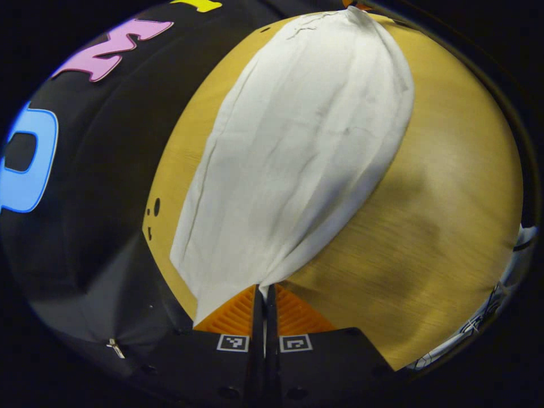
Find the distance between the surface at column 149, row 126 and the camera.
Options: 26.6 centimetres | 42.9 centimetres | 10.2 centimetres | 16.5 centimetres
42.9 centimetres
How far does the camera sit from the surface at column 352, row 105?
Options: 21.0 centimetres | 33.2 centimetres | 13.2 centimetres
13.2 centimetres
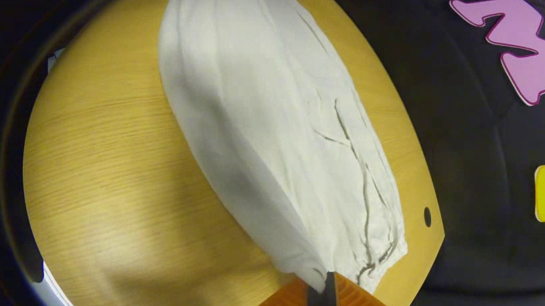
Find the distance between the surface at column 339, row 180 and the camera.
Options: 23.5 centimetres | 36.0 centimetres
23.5 centimetres
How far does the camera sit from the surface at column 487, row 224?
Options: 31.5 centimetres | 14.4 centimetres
31.5 centimetres
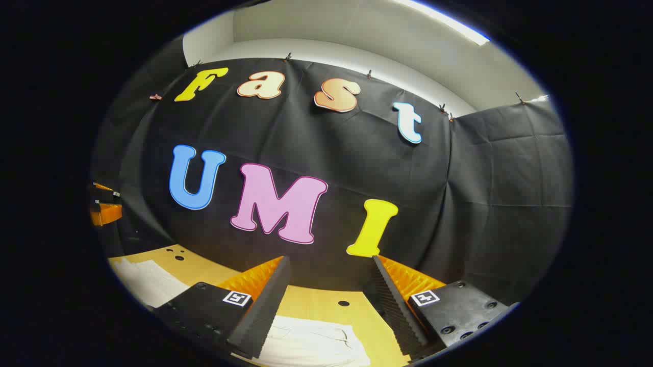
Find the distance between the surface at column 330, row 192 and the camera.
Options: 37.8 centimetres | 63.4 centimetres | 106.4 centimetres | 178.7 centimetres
63.4 centimetres
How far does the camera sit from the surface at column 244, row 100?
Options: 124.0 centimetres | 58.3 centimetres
58.3 centimetres
